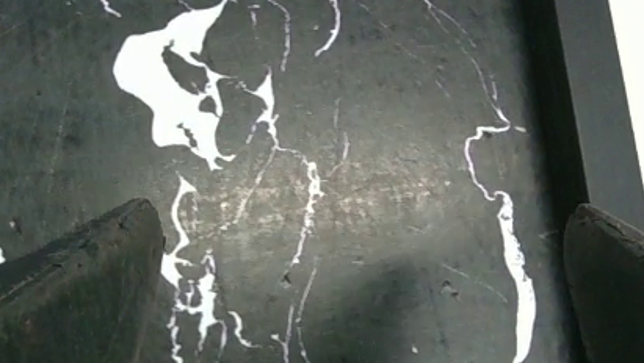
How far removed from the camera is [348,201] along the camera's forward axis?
0.184 meters

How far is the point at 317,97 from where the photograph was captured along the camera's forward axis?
18.6 centimetres

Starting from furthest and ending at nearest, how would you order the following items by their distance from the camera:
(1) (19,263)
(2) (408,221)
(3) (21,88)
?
(2) (408,221), (3) (21,88), (1) (19,263)

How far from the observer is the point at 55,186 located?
0.164 metres

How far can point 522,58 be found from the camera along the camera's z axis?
20.7 centimetres

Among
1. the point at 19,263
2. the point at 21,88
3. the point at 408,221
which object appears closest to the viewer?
the point at 19,263

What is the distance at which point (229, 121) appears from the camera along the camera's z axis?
17.8 centimetres

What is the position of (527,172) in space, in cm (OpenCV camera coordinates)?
(6.2, -0.3, 20.1)

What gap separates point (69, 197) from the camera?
6.49 inches

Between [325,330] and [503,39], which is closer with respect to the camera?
[325,330]

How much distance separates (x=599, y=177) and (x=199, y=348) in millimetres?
119

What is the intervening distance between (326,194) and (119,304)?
0.068 meters

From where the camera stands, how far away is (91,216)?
0.543 ft

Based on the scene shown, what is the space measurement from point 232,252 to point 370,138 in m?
0.049

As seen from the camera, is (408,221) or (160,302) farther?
(408,221)

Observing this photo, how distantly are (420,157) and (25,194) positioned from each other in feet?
0.333

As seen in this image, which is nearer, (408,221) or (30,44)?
(30,44)

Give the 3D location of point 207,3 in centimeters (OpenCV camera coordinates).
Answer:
(-3.0, -4.8, 18.1)

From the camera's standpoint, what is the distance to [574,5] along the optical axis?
0.198m

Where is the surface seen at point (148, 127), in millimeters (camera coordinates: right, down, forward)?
(-43, -14, 172)

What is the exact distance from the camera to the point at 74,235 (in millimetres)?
125

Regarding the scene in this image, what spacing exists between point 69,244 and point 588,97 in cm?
14.8

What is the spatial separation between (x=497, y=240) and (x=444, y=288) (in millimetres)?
22
